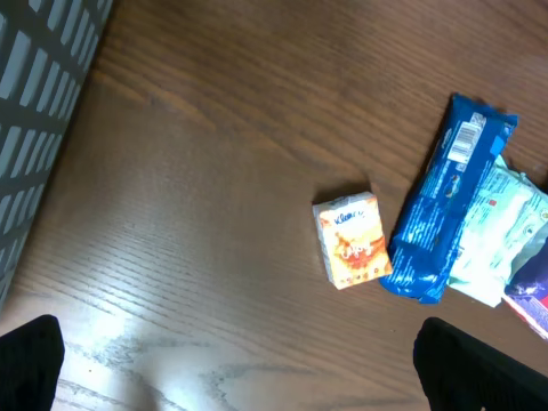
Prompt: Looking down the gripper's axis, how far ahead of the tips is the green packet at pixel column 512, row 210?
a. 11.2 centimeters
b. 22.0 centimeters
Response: b. 22.0 centimeters

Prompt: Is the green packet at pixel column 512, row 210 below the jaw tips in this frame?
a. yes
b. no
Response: b. no

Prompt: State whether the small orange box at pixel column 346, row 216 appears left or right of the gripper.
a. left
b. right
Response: b. right

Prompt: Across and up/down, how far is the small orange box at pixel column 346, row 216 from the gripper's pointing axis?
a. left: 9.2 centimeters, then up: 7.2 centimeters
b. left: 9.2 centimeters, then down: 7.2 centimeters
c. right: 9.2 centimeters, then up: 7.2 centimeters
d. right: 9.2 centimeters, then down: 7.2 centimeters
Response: d. right: 9.2 centimeters, then down: 7.2 centimeters

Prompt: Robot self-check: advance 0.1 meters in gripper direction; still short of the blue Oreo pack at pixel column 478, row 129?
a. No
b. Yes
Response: b. Yes

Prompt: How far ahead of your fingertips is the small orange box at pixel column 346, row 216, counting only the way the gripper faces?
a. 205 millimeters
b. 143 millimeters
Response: a. 205 millimeters

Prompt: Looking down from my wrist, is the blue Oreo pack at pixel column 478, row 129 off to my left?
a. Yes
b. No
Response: b. No

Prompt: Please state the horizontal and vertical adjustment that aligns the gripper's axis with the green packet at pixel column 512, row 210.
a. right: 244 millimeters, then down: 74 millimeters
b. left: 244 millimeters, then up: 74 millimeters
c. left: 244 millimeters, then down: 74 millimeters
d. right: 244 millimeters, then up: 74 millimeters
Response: a. right: 244 millimeters, then down: 74 millimeters

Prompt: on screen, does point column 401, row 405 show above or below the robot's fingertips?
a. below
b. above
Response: a. below

